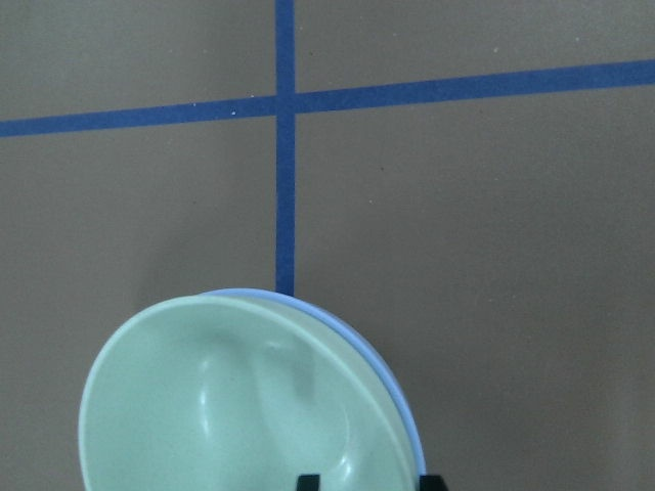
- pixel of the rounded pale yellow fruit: Not visible.
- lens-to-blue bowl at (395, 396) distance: 205 millimeters.
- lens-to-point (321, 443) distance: 214 millimeters.
